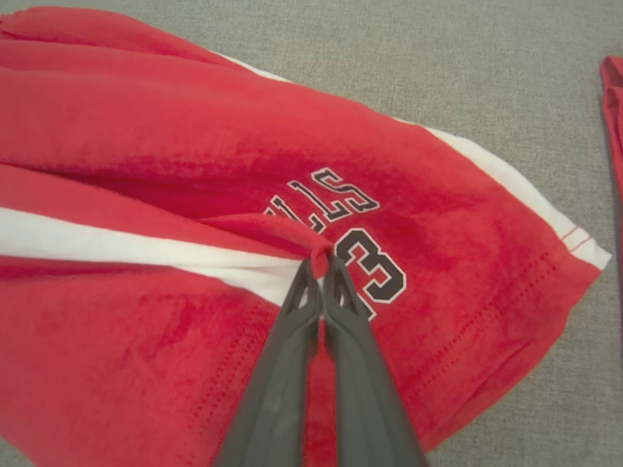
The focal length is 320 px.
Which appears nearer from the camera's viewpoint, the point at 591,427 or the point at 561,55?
the point at 591,427

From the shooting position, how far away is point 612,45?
162 millimetres

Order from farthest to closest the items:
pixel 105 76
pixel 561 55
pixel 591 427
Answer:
pixel 561 55
pixel 105 76
pixel 591 427

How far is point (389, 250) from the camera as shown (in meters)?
0.128

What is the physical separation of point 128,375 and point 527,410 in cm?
15.3

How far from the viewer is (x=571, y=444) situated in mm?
101

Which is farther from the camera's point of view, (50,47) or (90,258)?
(50,47)

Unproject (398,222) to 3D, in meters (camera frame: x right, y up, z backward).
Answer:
(0.035, 0.004, -0.126)

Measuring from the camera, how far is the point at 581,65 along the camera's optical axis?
15.8 cm

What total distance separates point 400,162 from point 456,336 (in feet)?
0.224

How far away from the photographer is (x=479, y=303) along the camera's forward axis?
0.115 m

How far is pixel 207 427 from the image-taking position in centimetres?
11.1

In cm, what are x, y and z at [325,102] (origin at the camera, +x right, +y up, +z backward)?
(0.5, 4.9, -12.2)

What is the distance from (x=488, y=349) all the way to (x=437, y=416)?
3.1 cm

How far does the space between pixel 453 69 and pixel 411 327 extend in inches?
5.35

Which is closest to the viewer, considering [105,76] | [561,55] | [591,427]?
[591,427]

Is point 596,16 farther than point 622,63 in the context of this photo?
Yes

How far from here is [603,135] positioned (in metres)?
0.140

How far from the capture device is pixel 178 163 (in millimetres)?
122

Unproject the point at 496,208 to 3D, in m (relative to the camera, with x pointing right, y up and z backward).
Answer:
(0.069, 0.010, -0.114)

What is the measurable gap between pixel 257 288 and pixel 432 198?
0.074 m

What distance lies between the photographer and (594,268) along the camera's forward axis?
100mm

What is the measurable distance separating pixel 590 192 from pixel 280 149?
136 millimetres
